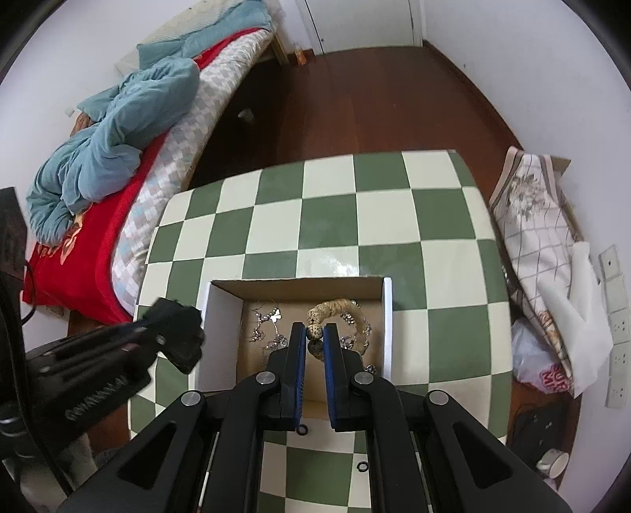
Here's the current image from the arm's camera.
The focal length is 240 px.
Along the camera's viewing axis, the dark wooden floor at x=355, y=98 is 109.5 cm out.
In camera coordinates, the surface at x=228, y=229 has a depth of 35.6 cm.
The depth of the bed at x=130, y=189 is 44.6 cm.
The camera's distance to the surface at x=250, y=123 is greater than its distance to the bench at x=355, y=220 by 92.5 cm.
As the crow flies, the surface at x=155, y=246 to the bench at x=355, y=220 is 37.0 cm.
